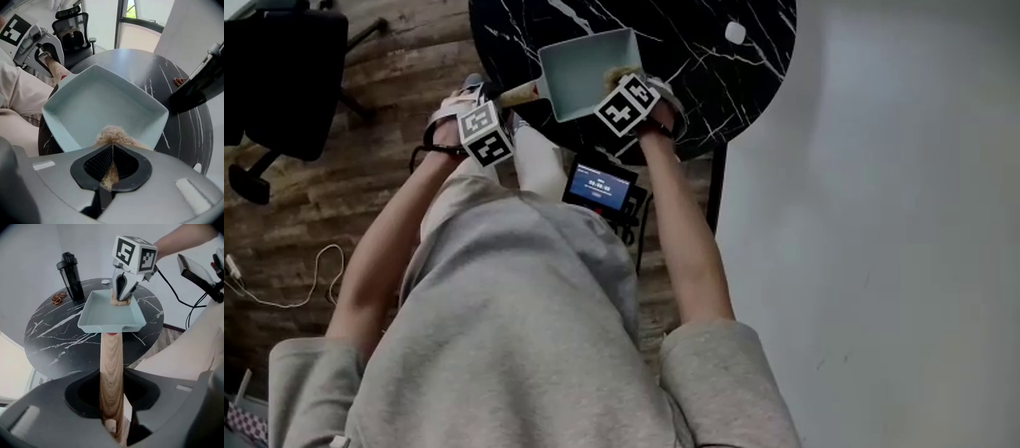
> Estimate the real-world distance between the pan at (108, 314) and the handle at (111, 368). Measure in metres.
About 0.170 m, straight-line.
> What's the 3D distance point (53, 337) to point (171, 340), in metres?
The distance is about 1.515 m.
> depth from camera for the pan at (108, 314)
Measure in metres.
0.210 m.
> How far does the handle at (111, 368) lie from the point of view of this shot, in metres?
Depth: 0.088 m.
